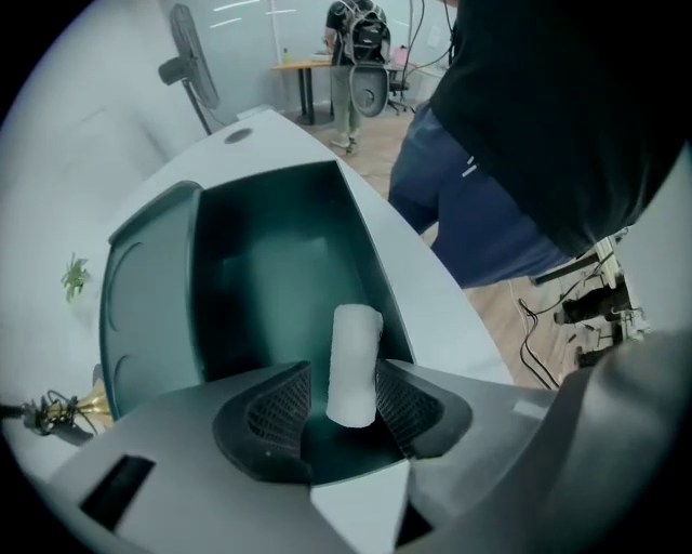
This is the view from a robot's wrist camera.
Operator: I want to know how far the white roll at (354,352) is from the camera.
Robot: Looking through the camera, the white roll at (354,352) is about 4.3 in away.
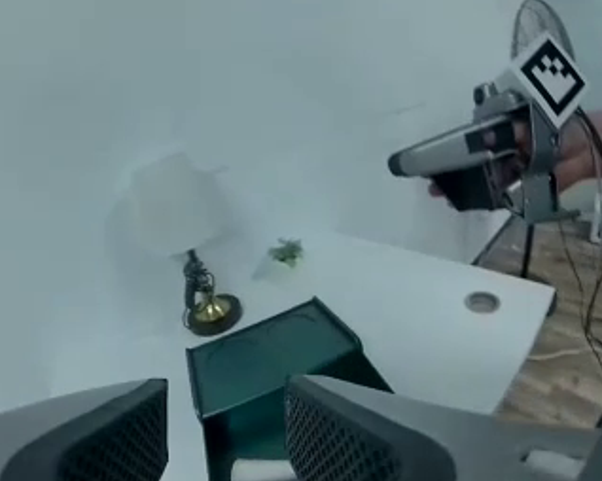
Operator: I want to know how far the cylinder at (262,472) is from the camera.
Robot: Looking through the camera, the cylinder at (262,472) is about 12.5 in away.
